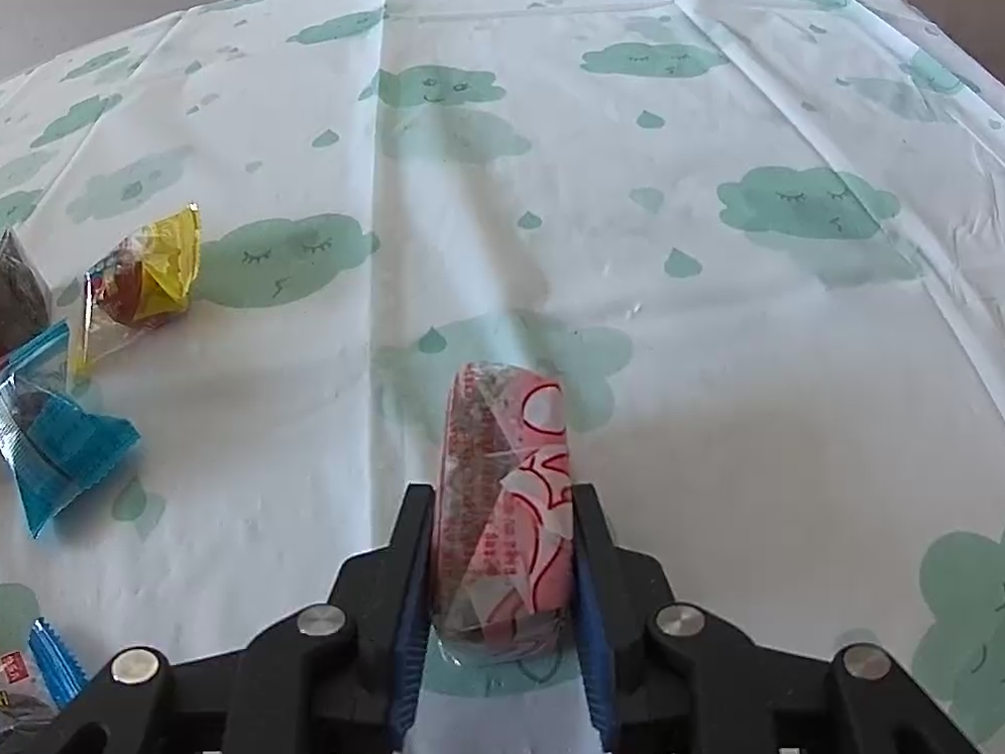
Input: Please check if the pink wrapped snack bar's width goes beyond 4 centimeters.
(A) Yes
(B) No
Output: (B) No
